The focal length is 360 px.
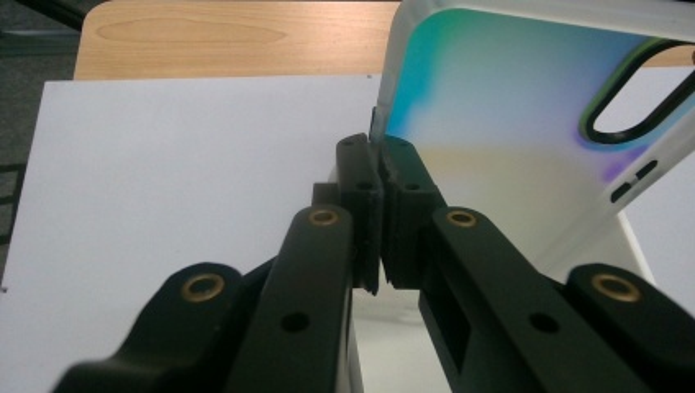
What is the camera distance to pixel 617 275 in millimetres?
64

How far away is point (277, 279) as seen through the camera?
61mm

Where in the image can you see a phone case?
[523, 105]

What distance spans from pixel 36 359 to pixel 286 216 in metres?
0.13

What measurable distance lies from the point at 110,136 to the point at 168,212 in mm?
60

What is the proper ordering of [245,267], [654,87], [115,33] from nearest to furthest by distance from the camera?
[245,267] → [115,33] → [654,87]

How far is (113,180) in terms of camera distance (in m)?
0.19

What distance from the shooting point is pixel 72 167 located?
0.633 ft

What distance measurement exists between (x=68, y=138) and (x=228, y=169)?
9.1 cm

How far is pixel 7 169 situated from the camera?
2.725 ft

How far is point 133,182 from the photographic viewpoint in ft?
0.64

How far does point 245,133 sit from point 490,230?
17.5 centimetres

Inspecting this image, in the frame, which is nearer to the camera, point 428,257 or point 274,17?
point 428,257

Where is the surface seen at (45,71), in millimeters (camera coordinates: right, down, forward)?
(-818, -340, 954)

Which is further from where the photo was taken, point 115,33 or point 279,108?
point 115,33

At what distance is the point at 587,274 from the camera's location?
0.06m

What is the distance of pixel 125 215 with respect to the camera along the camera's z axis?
0.611 feet

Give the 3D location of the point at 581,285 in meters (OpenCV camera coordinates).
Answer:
(0.041, 0.016, 0.062)
